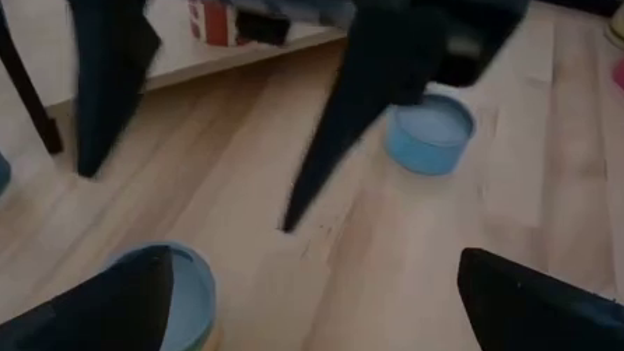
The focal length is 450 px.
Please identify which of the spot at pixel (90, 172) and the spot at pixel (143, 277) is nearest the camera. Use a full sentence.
In the comparison between the spot at pixel (90, 172) and the spot at pixel (143, 277), the closer to the camera is the spot at pixel (143, 277).

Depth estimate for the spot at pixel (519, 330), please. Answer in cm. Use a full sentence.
Along the camera's viewing axis, the spot at pixel (519, 330) is 8.6 cm out.

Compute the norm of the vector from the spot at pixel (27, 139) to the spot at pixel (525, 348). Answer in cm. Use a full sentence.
A straight line from the spot at pixel (27, 139) to the spot at pixel (525, 348) would be 37.5 cm long.

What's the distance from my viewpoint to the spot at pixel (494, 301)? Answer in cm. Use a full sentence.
From the lens, the spot at pixel (494, 301) is about 9.4 cm away.

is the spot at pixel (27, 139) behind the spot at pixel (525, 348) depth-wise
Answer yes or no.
yes

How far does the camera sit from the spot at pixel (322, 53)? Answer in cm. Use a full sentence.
The spot at pixel (322, 53) is at a depth of 45.3 cm.

